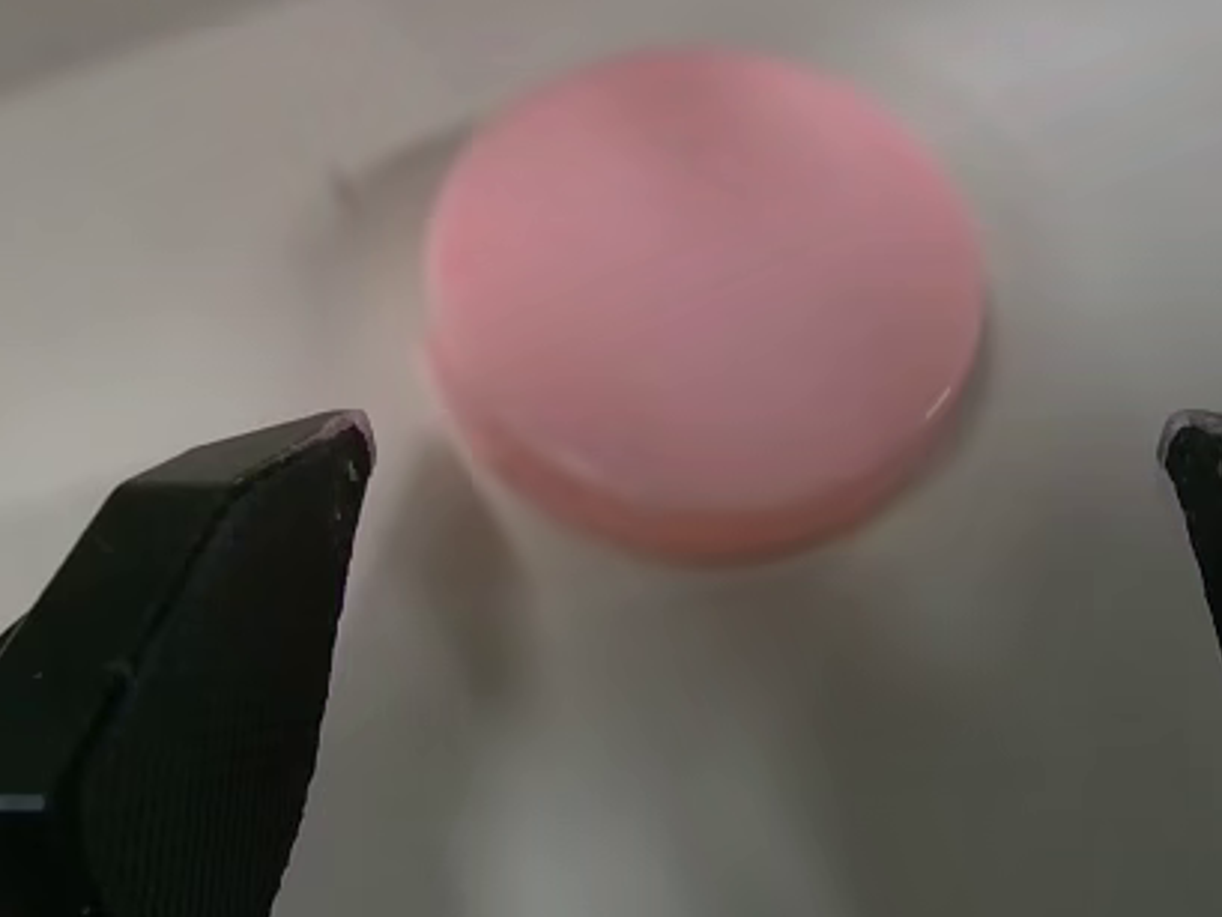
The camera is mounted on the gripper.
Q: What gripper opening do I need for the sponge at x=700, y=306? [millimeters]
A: approximately 53 millimeters
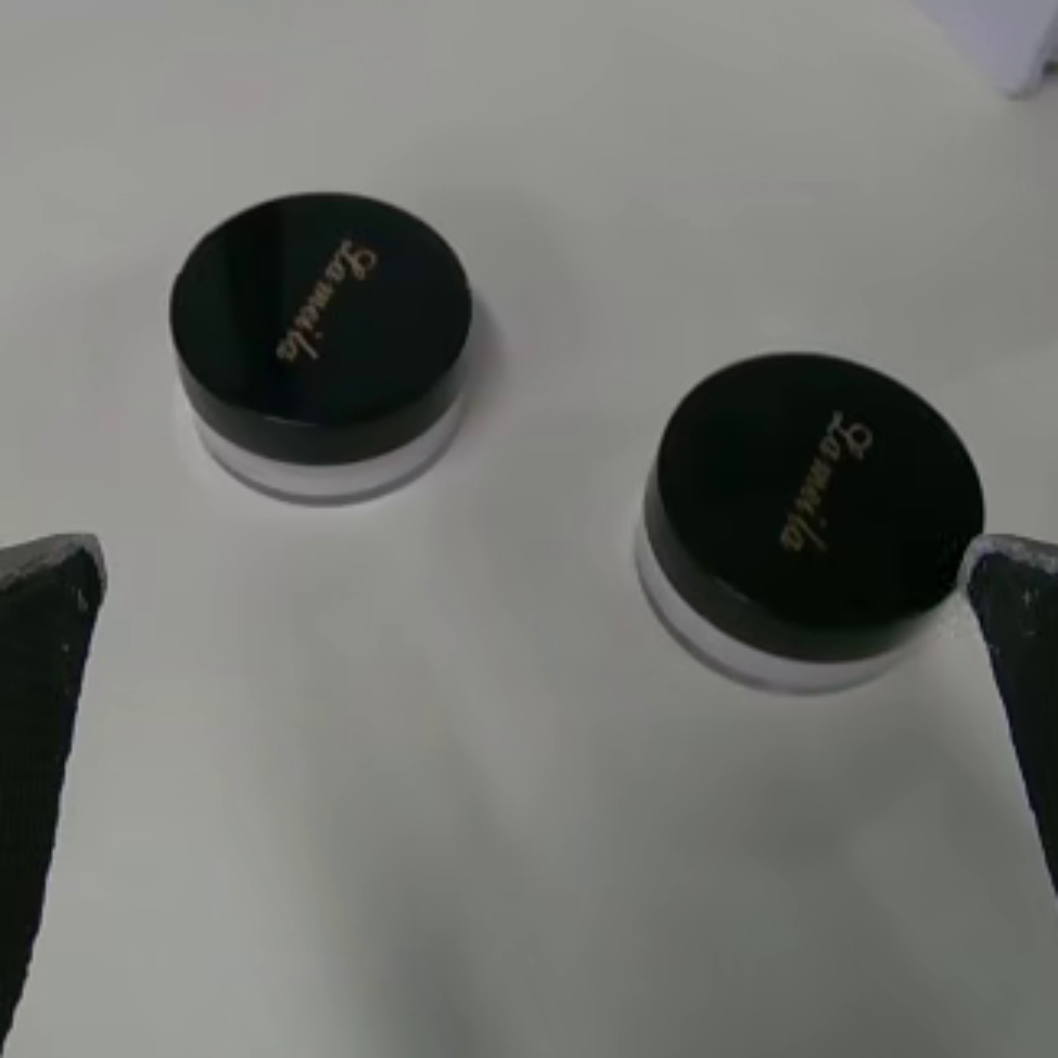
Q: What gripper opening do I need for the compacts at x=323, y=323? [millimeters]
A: approximately 49 millimeters
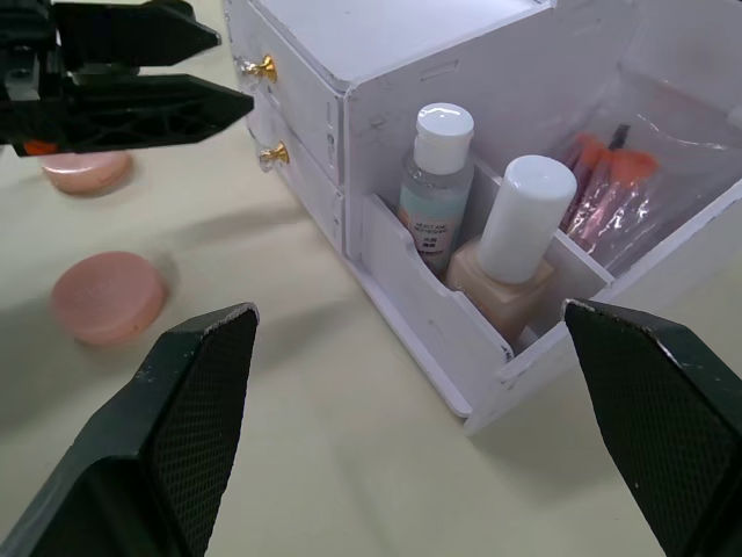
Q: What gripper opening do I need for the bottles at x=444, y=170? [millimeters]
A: approximately 28 millimeters
